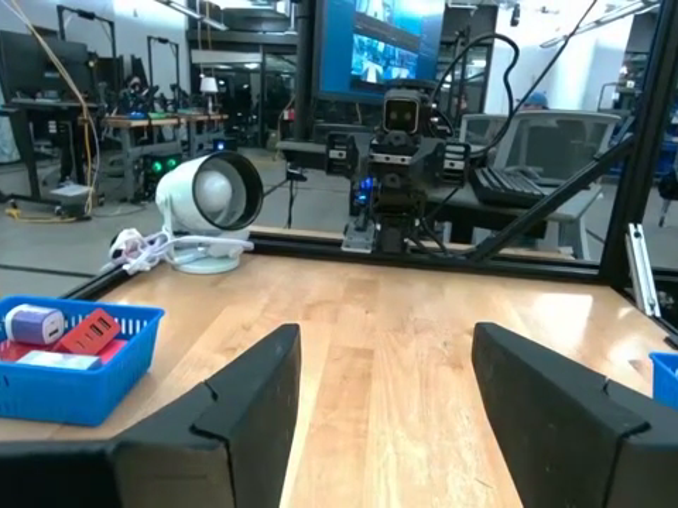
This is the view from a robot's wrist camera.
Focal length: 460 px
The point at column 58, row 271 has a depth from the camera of 2785 mm.
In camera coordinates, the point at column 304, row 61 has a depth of 1153 mm.
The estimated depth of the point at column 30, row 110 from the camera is 3687 mm.
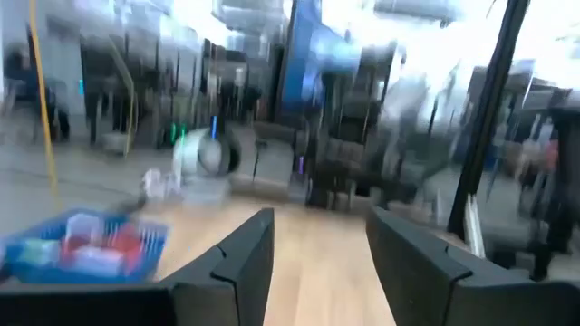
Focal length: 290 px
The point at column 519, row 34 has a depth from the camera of 660 mm.
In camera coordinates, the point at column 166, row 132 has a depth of 3885 mm.
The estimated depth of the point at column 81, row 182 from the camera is 3005 mm.
